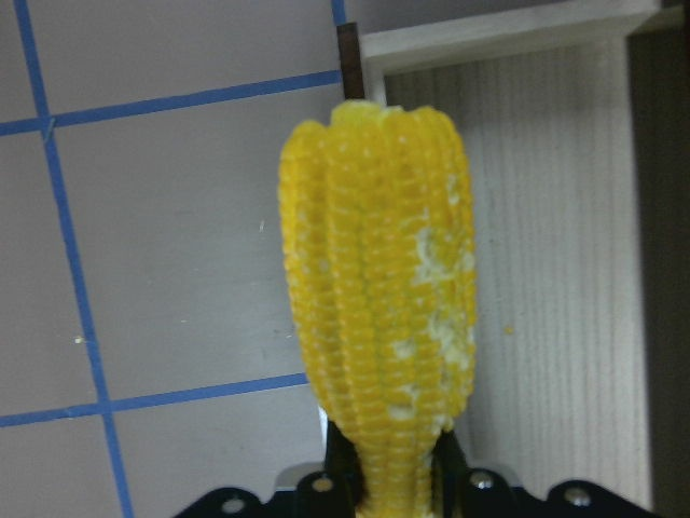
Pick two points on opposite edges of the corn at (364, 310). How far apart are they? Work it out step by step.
Real size ≈ 4.8 cm
Edges: (294, 315), (475, 303)
Size in pixels = sqrt((475 - 294)^2 + (315 - 303)^2) = 181 px
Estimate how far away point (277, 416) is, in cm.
43.4
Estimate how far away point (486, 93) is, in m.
0.307
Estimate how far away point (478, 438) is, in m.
0.352
